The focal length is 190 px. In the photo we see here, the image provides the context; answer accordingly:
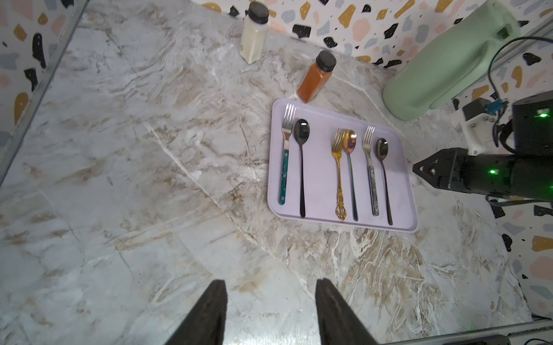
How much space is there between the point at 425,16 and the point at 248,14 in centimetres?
48.3

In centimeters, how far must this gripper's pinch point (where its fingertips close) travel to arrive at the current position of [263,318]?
27.6

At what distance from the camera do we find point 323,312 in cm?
8.0

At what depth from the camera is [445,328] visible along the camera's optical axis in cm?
41.0

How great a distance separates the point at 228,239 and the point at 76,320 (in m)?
0.214

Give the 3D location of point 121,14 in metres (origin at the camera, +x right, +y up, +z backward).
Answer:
(-0.322, 0.330, -0.412)

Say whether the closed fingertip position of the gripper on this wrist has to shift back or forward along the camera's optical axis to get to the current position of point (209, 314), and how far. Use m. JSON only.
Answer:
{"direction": "back", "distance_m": 0.023}

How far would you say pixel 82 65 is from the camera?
0.355m

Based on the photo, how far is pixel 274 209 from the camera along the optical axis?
0.376m

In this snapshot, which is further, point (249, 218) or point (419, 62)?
point (419, 62)

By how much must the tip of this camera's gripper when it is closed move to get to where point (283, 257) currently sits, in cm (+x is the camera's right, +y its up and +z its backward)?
(1.9, -8.4, -26.1)

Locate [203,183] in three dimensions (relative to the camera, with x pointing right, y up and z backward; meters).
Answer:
(-0.128, -0.008, -0.354)

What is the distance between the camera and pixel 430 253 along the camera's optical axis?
1.515 ft

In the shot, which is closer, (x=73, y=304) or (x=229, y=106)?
(x=73, y=304)

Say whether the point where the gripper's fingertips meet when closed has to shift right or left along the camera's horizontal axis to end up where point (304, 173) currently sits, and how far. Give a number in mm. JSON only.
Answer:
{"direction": "right", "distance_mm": 67}

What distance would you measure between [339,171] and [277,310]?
0.294 metres

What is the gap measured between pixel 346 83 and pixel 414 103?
189 mm

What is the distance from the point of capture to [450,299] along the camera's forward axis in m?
0.436

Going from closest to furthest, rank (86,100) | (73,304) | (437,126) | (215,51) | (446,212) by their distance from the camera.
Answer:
(73,304), (86,100), (215,51), (446,212), (437,126)

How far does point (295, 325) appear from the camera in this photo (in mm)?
328

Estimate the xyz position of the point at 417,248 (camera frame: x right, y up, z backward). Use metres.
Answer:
(0.340, -0.152, -0.455)

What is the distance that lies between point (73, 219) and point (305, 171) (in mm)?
397

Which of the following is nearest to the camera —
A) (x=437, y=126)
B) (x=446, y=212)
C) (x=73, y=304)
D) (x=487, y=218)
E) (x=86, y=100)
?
(x=73, y=304)

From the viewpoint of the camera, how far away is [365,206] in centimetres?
44.6

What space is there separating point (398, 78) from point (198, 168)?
0.578 meters

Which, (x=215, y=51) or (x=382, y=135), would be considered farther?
(x=382, y=135)

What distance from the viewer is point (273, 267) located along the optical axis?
34.6 cm
